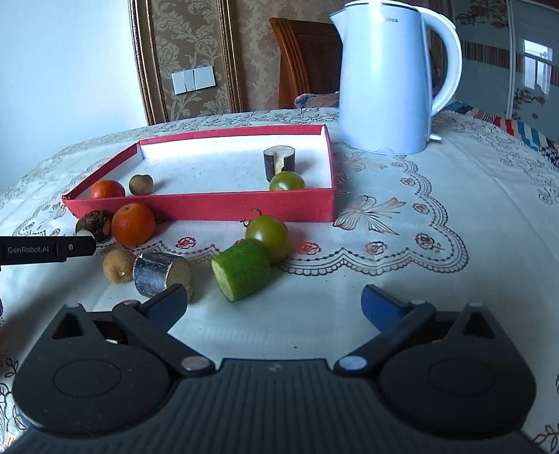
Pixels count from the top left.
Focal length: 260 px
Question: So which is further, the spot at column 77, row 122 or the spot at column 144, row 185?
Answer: spot at column 77, row 122

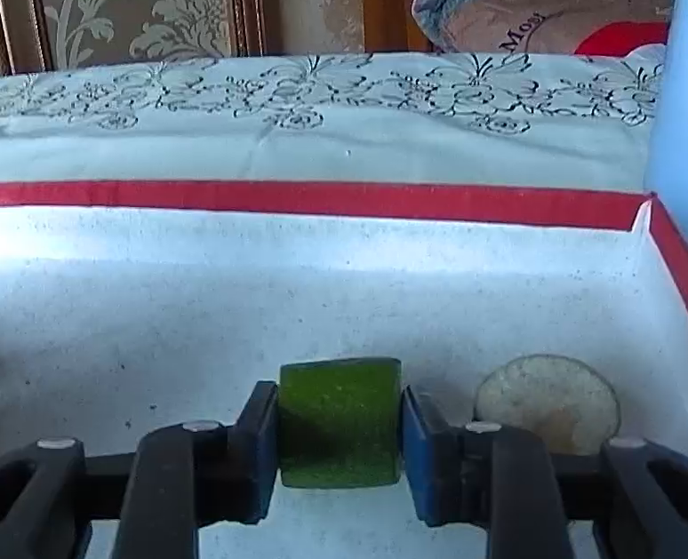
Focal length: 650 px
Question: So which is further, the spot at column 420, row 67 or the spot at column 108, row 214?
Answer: spot at column 420, row 67

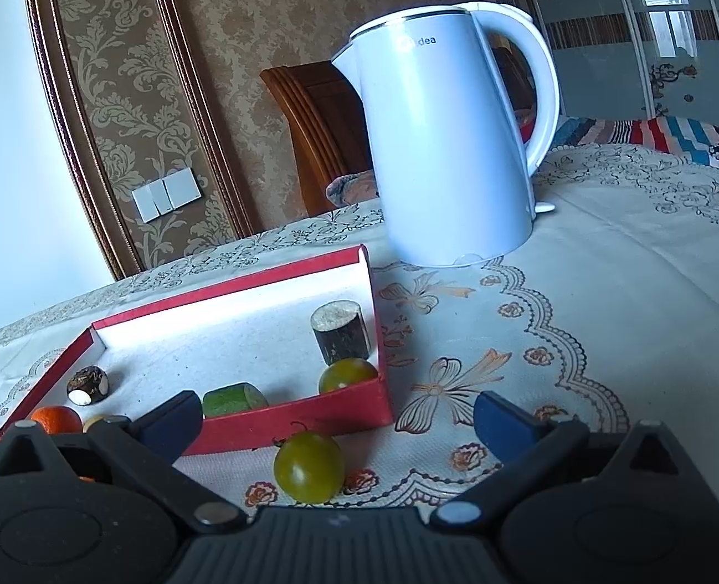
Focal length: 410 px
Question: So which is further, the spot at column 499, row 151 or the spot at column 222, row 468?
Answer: spot at column 499, row 151

